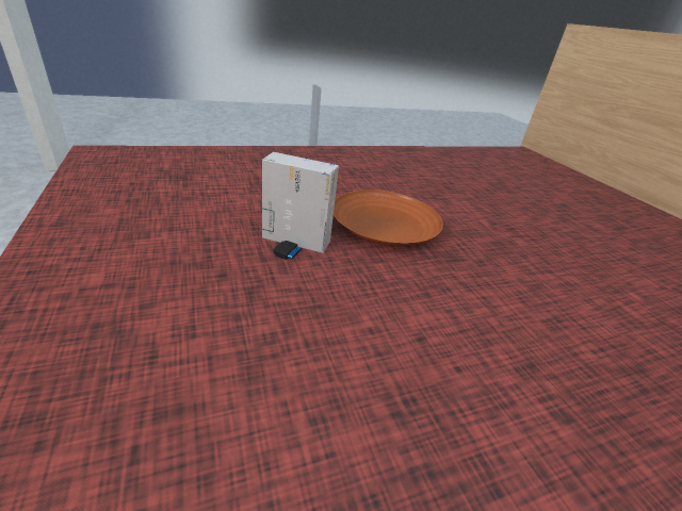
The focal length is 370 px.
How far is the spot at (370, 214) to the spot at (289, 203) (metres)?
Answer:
0.17 m
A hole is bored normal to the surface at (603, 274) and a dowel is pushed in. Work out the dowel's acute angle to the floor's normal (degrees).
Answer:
0 degrees
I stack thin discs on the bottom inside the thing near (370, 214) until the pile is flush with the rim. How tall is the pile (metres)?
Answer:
0.02 m
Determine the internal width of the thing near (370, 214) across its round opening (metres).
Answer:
0.17 m
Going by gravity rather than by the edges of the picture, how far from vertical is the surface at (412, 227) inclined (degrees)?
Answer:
90 degrees
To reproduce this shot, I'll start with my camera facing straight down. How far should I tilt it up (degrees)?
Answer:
56 degrees
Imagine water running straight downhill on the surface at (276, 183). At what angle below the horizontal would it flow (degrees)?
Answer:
90 degrees
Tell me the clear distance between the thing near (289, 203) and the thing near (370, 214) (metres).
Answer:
0.02 m
